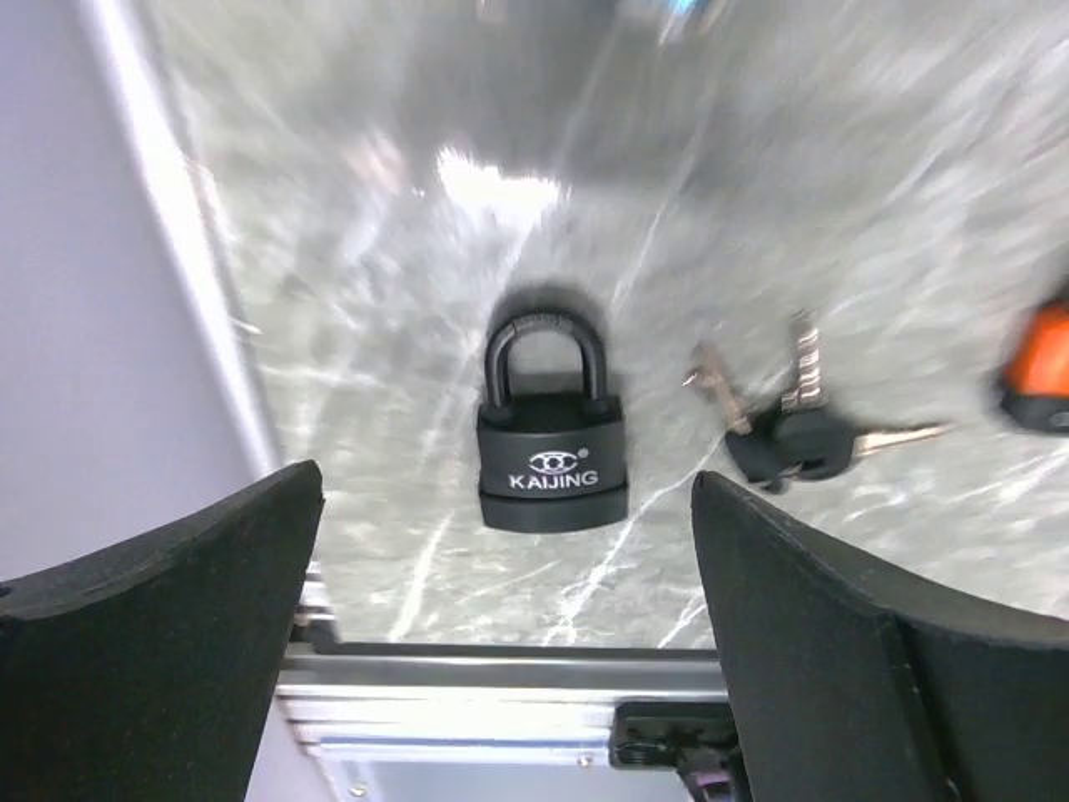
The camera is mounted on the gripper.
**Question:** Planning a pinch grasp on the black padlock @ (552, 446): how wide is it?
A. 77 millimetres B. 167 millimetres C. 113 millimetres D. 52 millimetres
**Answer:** D

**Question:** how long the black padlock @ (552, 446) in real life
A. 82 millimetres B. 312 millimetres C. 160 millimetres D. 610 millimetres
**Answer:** A

